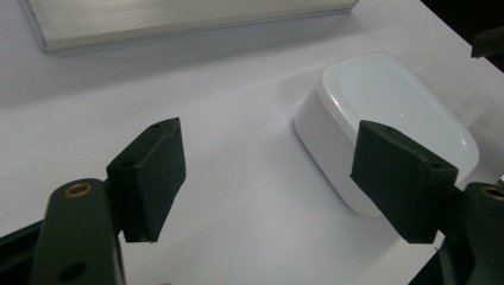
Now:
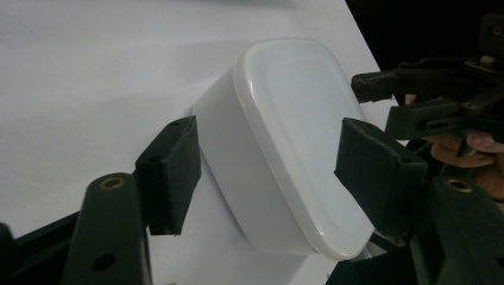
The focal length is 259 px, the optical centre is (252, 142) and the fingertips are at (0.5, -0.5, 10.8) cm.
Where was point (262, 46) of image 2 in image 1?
[335, 66]
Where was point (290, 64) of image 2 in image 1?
[359, 74]
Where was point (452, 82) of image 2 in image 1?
out of view
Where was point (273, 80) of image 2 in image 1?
[346, 87]
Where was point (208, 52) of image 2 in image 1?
[299, 82]
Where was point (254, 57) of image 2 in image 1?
[329, 75]
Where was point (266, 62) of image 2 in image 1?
[339, 76]
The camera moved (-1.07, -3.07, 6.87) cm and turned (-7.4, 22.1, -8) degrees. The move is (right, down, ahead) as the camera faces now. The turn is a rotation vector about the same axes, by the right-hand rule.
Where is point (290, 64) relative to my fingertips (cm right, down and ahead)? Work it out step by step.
Match in image 1: (359, 74)
Lens distortion: small
Corrected for the turn = (359, 74) rotated by (7.4, -22.1, 8) degrees = (266, 52)
Disparity in x = 266 − 290 = -24 px
Pixels from centre = 266 − 252 = 14 px
Depth = (focal length × move right − pixels from centre × move ahead) ÷ disparity = (259 × (-1.07) − 14 × 6.87) ÷ (-24) = (-277.13 − 96.18) ÷ (-24) = -373.31 ÷ (-24) = 15.6 cm
Right of the camera = (x − centre x) × depth ÷ focal length = (290 − 252) × 15.6 ÷ 259 = 2.3 cm
Down from the camera = (y − centre y) × depth ÷ focal length = (64 − 142) × 15.6 ÷ 259 = -4.7 cm
Offset = (right, down, depth) − fingertips = (2.3, -4.7, 15.6) − (0.5, -0.5, 10.8) = (1.8, -4.2, 4.8) cm
Would the fingertips close on that exact spot? no
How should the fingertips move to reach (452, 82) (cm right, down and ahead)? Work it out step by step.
Match in image 1: out of view, so can't triangulate
Depth ≈ 19.8 cm
Right of the camera ≈ 15.5 cm
Down from the camera ≈ -4.7 cm
Offset = (right, down, depth) − fingertips = (15.5, -4.7, 19.8) − (0.5, -0.5, 10.8) = (15.0, -4.2, 9.0) cm
Would the fingertips close on that exact spot? no
